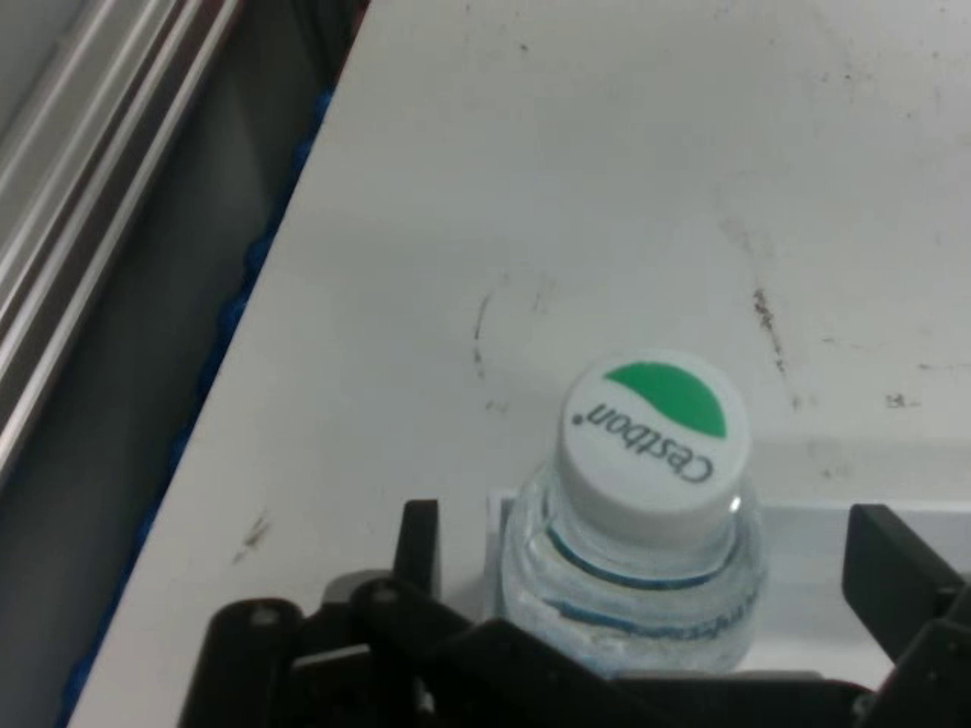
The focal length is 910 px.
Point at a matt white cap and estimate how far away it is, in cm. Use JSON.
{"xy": [656, 439], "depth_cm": 14.8}
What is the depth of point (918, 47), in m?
0.446
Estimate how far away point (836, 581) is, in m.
0.313
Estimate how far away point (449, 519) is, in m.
0.351
